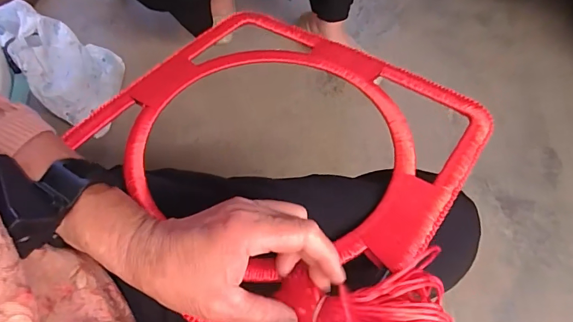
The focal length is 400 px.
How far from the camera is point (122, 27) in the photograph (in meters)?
1.060

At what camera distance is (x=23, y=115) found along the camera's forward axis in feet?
1.026

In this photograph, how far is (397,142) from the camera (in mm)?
388

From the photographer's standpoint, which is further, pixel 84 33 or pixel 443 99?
pixel 84 33

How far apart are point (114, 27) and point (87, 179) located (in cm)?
91.8

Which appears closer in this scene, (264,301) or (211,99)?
(264,301)

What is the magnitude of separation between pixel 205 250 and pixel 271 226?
4.4cm

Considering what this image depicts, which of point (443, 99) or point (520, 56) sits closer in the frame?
point (443, 99)

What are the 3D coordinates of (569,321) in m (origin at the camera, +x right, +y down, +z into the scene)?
(0.571, 0.326, 0.833)

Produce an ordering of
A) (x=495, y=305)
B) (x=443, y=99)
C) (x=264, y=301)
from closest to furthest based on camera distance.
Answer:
(x=264, y=301) < (x=443, y=99) < (x=495, y=305)

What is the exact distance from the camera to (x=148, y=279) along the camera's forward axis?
25.4cm

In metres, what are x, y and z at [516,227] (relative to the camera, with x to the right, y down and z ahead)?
(0.497, 0.147, 0.897)

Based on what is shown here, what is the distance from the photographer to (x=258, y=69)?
3.269 feet

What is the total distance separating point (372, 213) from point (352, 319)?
0.103 meters

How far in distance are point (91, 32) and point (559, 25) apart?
123.7 cm

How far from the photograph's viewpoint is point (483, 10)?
3.534 feet

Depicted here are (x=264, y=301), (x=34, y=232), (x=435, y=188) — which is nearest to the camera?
(x=34, y=232)

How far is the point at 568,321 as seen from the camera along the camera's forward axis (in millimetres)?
833

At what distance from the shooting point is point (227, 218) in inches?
10.12

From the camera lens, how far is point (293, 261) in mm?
298

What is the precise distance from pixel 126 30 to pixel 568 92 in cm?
113.8

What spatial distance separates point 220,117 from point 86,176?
2.213 ft

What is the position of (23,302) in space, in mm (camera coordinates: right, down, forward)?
(-140, 75, 206)
